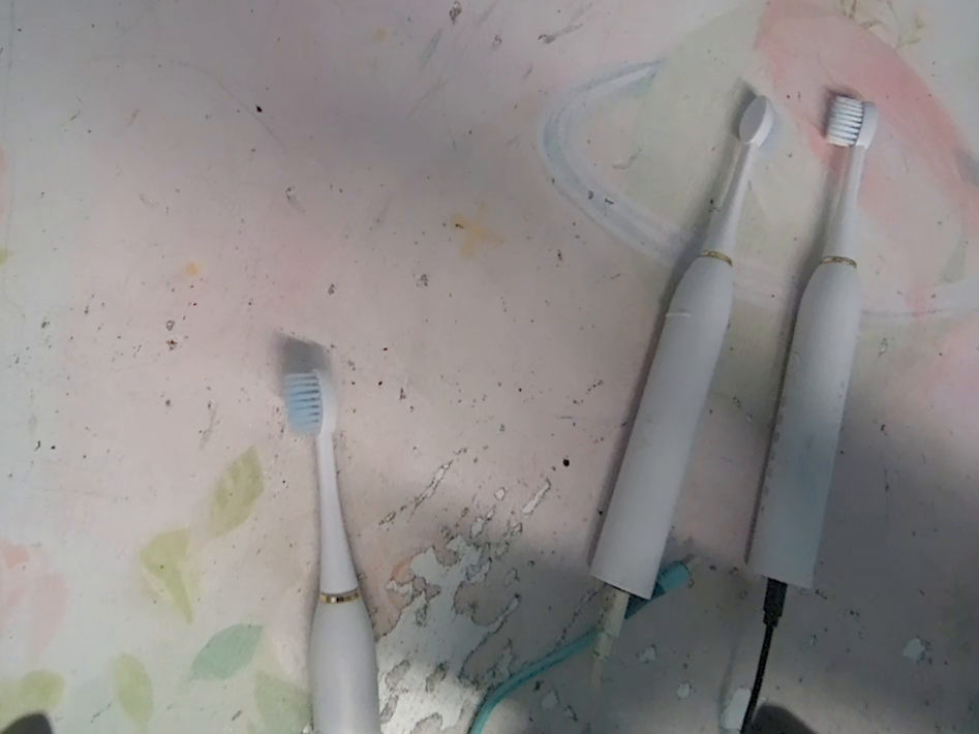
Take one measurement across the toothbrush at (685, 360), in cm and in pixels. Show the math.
Actual size ≈ 24.9 cm
Opposite edges: (593, 672), (764, 97)
Apparent size = √((764 - 593)² + (672 - 97)²) = 600 px
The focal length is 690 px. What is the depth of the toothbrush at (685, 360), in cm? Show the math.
Depth = focal length × actual size / apparent size = 690 × 24.9 / 600 = 28.6 cm
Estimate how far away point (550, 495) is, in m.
0.287
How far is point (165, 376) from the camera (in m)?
0.251
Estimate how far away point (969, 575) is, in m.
0.343
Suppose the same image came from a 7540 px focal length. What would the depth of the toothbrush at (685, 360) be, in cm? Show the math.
Depth = focal length × actual size / apparent size = 7540 × 24.9 / 600 = 312.9 cm
